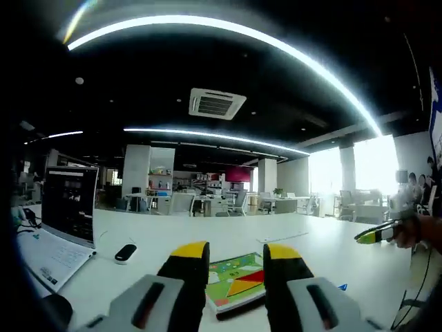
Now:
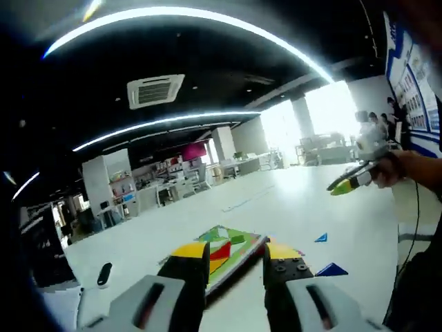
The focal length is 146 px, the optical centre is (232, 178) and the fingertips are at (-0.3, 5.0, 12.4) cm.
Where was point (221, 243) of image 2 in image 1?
[256, 268]
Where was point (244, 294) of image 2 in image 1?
[260, 318]
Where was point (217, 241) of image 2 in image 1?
[252, 266]
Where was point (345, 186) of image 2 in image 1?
[370, 237]
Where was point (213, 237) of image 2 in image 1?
[249, 262]
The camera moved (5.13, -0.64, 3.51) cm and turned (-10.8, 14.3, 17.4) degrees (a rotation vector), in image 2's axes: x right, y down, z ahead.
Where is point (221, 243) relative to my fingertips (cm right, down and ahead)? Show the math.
Same point in image 1: (256, 268)
Lens distortion: too large to triangulate
Depth by eye: about 32.5 cm
Right of the camera: about -2.6 cm
Down from the camera: about 15.6 cm
Offset = (right, down, depth) - fingertips = (-2.6, 15.6, 32.5) - (-0.3, 5.0, 12.4) = (-2.3, 10.6, 20.1) cm
Would the fingertips close on that exact spot? no
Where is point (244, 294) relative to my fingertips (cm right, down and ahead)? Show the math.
Same point in image 1: (260, 318)
Lens distortion: too large to triangulate
Depth by eye: about 18.1 cm
Right of the camera: about 2.0 cm
Down from the camera: about 18.9 cm
Offset = (right, down, depth) - fingertips = (2.0, 18.9, 18.1) - (-0.3, 5.0, 12.4) = (2.3, 13.9, 5.7) cm
Would the fingertips close on that exact spot? no
